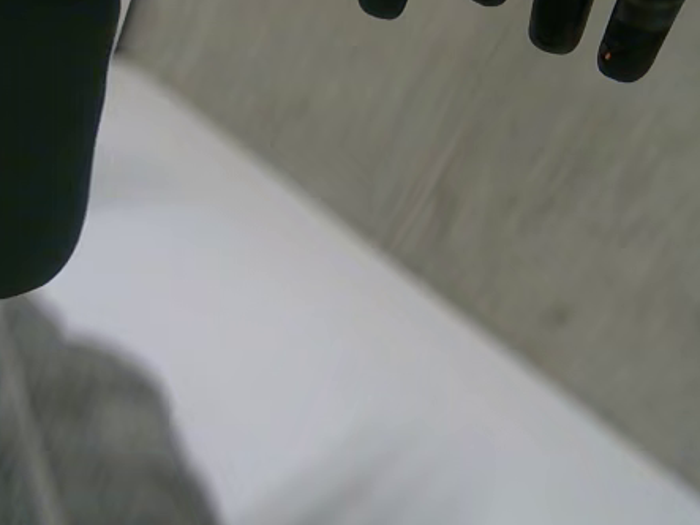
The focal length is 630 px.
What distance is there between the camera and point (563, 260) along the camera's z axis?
0.679 meters

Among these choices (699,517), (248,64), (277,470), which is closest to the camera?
(277,470)

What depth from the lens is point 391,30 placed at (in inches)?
29.15

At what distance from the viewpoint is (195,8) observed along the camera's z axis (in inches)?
35.30

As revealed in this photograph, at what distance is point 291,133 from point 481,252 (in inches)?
12.09

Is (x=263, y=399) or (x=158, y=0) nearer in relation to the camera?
(x=263, y=399)

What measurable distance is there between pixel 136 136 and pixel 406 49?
345mm

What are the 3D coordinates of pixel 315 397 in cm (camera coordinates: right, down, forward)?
(-2.7, 10.5, 49.7)

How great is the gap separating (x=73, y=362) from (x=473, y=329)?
44.8 cm

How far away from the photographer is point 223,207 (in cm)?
69.9

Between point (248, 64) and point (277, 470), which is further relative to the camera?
point (248, 64)

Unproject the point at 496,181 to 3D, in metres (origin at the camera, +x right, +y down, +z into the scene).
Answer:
(0.168, -0.093, 0.703)

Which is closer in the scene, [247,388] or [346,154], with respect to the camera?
[247,388]

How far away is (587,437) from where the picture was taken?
0.641 m

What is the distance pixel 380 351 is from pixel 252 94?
45.4cm

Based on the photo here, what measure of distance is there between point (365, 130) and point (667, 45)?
0.353 meters

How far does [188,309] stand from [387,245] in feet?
1.092

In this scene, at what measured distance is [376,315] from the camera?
648mm

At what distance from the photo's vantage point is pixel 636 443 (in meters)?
0.670

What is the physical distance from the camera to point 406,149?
2.479ft

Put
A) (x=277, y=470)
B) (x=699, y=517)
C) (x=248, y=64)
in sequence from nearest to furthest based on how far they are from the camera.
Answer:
1. (x=277, y=470)
2. (x=699, y=517)
3. (x=248, y=64)

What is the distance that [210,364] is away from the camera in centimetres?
47.7

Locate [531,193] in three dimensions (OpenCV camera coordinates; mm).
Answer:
(202, -77, 685)
